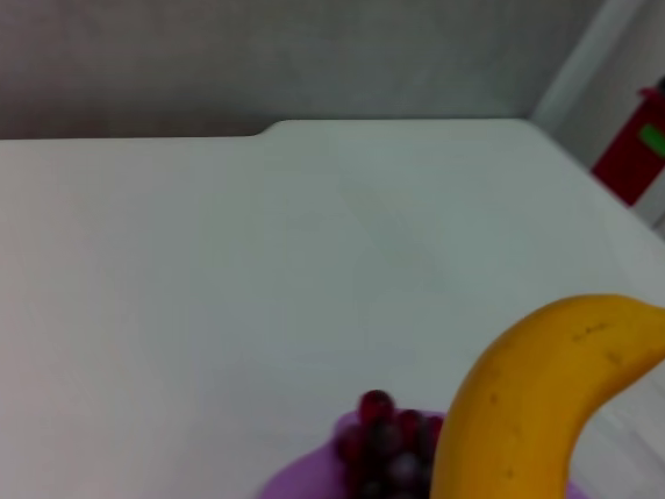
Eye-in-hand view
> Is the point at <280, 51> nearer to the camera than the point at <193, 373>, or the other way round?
point at <193, 373>
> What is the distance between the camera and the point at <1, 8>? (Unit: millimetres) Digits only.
420
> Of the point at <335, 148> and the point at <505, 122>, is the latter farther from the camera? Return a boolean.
True
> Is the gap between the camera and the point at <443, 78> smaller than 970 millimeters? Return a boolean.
True
